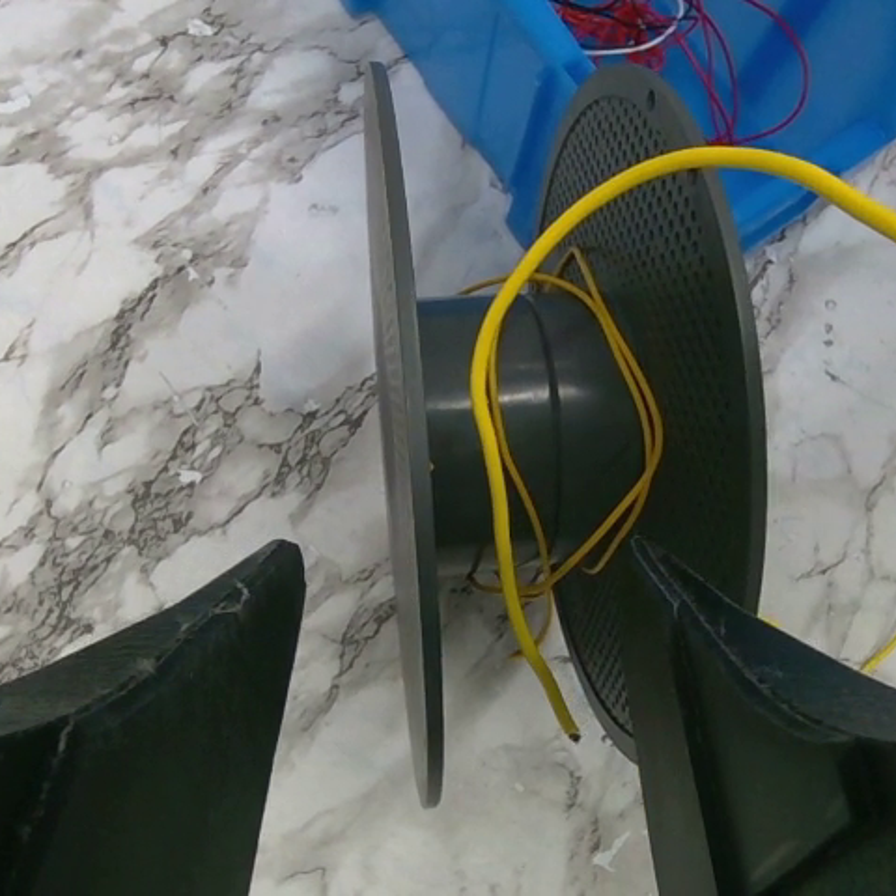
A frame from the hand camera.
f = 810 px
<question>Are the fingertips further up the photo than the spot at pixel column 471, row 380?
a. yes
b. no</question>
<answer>b</answer>
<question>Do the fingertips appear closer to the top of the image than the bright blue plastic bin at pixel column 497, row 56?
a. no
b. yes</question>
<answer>a</answer>
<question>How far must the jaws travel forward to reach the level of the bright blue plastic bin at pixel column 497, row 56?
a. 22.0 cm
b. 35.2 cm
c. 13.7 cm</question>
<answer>a</answer>
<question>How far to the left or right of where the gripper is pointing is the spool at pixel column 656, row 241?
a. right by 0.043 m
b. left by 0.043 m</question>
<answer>a</answer>
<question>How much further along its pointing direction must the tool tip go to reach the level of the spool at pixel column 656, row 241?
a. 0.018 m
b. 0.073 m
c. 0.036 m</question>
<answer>b</answer>
